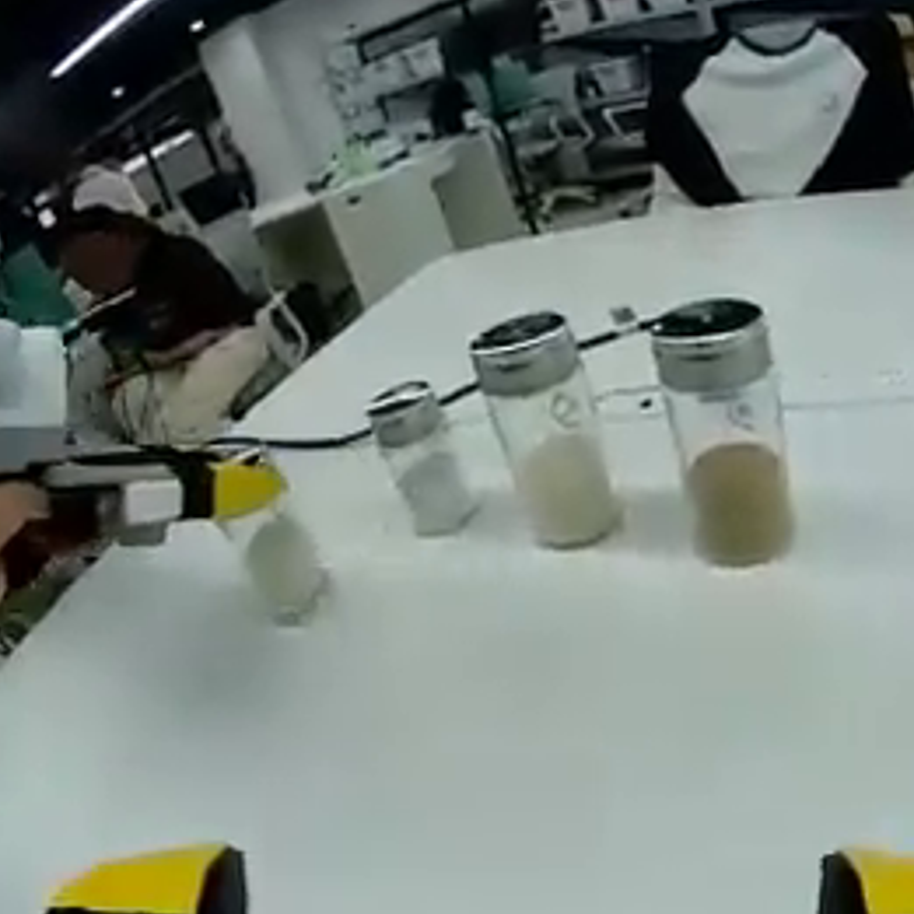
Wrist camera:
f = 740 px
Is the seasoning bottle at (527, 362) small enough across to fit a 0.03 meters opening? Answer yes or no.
no
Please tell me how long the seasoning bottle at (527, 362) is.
0.130 meters
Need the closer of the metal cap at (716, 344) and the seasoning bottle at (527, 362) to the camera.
the metal cap
